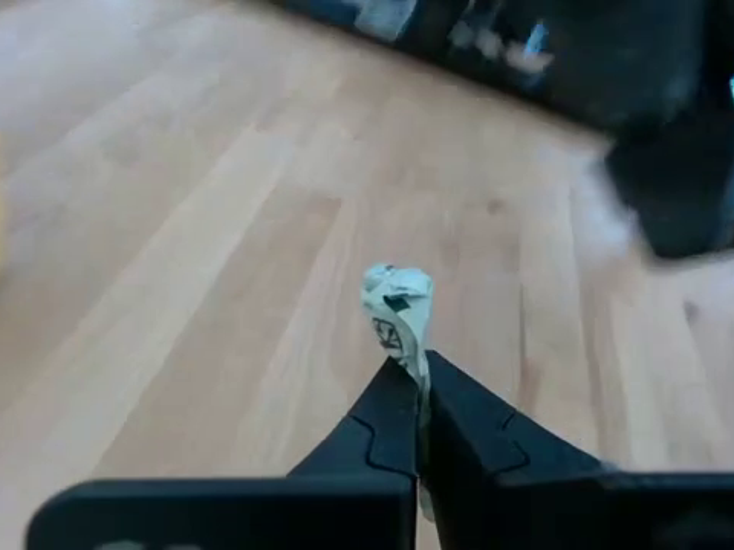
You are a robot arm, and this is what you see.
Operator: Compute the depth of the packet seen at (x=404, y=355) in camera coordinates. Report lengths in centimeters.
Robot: 10 cm.
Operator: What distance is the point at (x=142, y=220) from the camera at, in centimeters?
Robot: 30 cm.
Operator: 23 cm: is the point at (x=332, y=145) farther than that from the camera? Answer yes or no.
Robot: Yes.
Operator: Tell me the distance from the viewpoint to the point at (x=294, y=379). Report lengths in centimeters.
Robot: 25 cm.
